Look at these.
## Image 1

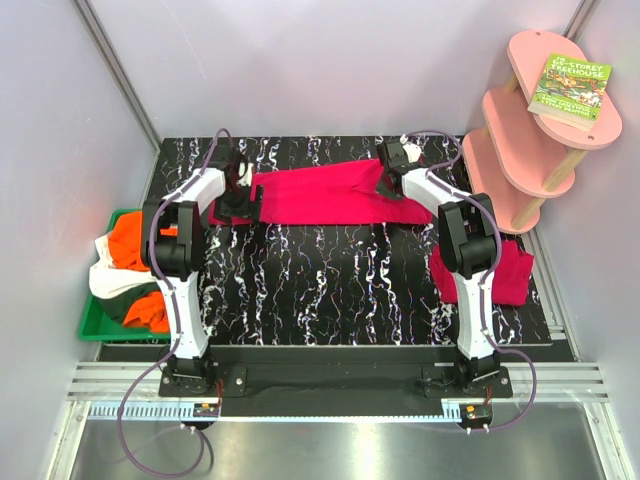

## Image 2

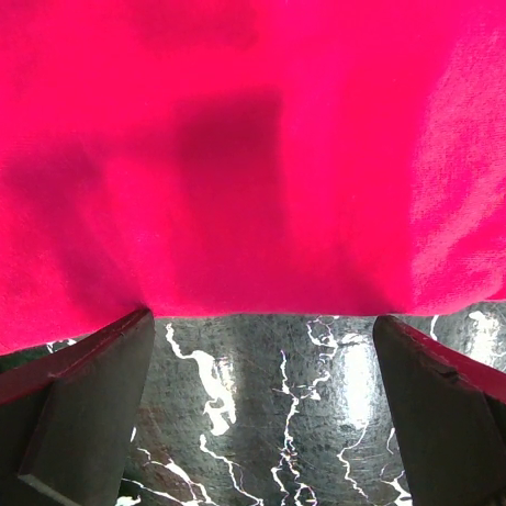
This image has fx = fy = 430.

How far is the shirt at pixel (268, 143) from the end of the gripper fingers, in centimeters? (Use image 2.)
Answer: roughly 6.4 centimeters
